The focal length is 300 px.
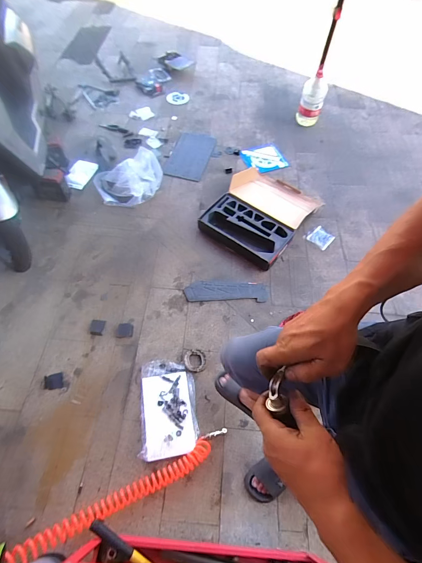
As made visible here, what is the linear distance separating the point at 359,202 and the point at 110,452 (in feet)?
5.671

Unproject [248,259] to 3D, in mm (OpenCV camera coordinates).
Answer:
(182, -108, 1453)

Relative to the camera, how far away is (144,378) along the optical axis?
1182mm

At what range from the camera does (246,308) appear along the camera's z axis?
1.356 metres

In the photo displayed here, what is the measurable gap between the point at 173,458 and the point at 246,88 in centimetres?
231.4

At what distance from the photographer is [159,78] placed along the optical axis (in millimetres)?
2019

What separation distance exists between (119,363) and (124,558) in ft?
1.981

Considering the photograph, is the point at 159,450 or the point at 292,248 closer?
the point at 159,450

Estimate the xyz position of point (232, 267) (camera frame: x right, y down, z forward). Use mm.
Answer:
(108, -67, 1448)

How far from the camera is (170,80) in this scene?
6.643ft

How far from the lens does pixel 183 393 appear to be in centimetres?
116.1

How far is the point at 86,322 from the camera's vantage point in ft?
4.278

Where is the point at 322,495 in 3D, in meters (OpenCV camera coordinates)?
(0.103, 0.198, 0.273)

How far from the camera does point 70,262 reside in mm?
1432

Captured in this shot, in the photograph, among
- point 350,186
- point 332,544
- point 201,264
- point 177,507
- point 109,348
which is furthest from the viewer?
point 350,186

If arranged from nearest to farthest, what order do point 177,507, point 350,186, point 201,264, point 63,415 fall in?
point 177,507, point 63,415, point 201,264, point 350,186

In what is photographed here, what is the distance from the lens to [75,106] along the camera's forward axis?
1.883m

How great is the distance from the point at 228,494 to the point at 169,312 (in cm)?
71.9

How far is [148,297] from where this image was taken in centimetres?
137.0

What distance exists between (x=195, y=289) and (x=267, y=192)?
2.360ft

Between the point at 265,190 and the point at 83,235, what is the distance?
1.015 metres

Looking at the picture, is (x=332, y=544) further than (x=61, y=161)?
No

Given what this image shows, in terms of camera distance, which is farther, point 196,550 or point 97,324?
point 97,324
